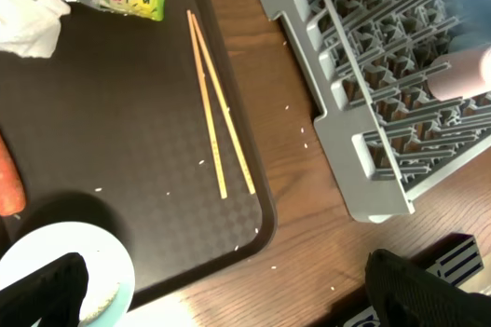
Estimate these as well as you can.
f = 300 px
Q1. Which way should the carrot slide to get farther from the centre of the photo, left or right? Return JSON.
A1. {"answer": "left"}

Q2. To hold on to the carrot for as long as possible while panning, which way should the camera go, right or left? Return JSON.
A2. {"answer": "left"}

